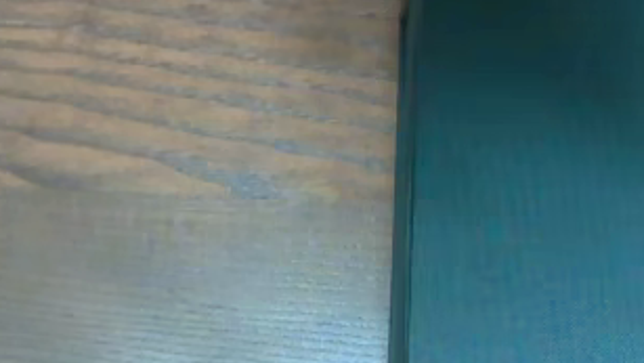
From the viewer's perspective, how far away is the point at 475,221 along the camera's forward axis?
7.91 inches

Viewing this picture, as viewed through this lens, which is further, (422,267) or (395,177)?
(395,177)

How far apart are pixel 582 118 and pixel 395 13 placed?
107 millimetres

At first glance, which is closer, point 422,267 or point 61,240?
point 422,267

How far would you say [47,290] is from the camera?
0.948 feet

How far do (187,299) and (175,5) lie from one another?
12.5cm

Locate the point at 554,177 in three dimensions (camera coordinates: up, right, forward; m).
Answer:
(0.001, 0.066, 0.200)

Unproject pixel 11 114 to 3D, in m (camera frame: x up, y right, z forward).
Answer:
(0.029, -0.136, 0.289)

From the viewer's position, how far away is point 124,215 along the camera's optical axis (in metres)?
0.29

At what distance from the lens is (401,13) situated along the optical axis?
28.2cm

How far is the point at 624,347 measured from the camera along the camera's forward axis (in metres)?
0.20

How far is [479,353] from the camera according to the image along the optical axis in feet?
0.66

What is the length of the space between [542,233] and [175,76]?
0.535ft

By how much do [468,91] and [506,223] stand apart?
1.56 inches

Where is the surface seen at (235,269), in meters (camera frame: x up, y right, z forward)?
(-0.037, -0.037, 0.286)

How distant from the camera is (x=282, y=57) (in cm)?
28.4

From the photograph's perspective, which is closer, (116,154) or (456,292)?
(456,292)

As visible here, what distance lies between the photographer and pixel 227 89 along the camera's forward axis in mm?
285

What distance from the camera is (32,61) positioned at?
28.8cm

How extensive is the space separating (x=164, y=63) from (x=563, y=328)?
0.608ft

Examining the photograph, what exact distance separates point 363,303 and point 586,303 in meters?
0.10
